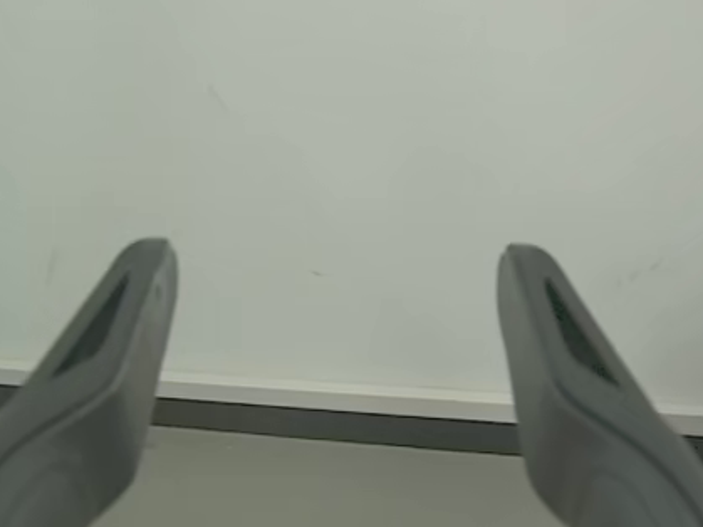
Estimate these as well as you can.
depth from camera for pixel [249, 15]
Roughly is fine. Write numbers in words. twenty-six inches
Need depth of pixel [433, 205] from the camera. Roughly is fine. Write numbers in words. twenty-eight inches
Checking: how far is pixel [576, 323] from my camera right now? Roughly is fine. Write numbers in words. four inches
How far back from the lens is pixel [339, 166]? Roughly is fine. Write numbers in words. twenty-eight inches
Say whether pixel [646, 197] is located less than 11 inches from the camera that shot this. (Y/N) N
